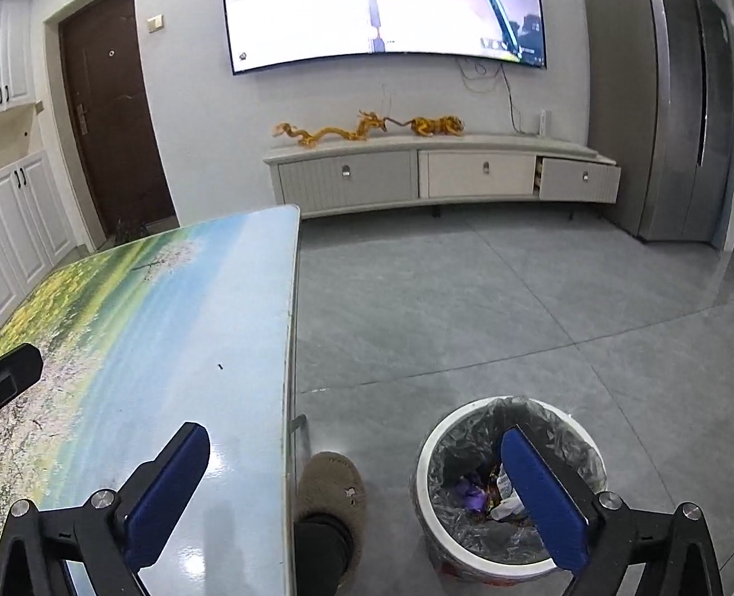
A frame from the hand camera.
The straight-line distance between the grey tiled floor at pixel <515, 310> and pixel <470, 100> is 115.6 cm.
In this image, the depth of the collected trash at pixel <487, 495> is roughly 40.6 cm.
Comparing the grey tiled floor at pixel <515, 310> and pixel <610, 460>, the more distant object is the grey tiled floor at pixel <515, 310>.
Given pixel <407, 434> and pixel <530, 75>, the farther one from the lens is pixel <530, 75>.
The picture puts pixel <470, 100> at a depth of 149.7 cm.
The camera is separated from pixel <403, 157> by 137.0 cm.
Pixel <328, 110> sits 145.7 cm from the camera.
